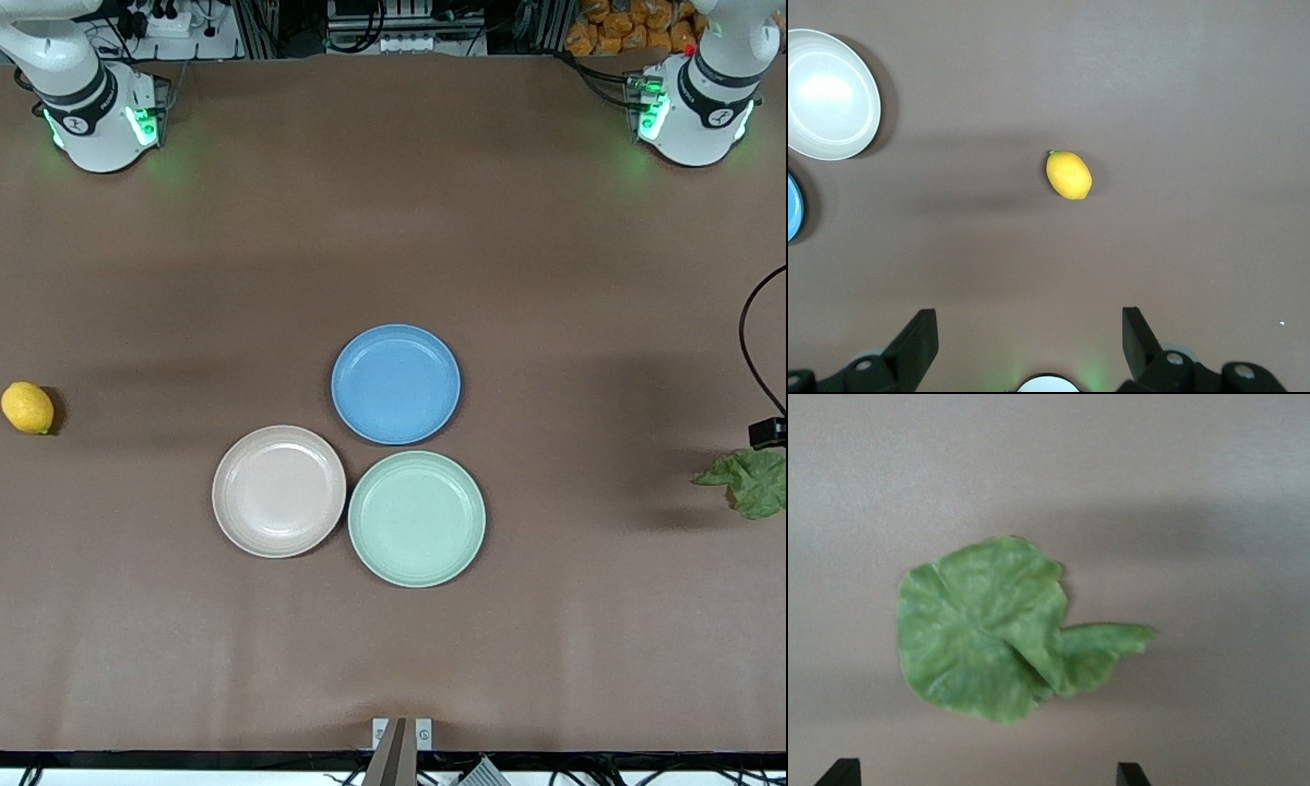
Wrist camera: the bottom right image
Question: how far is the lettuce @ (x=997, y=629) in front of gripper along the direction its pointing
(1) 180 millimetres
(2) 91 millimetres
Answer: (2)

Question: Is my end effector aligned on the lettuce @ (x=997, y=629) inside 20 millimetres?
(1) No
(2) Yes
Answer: (1)

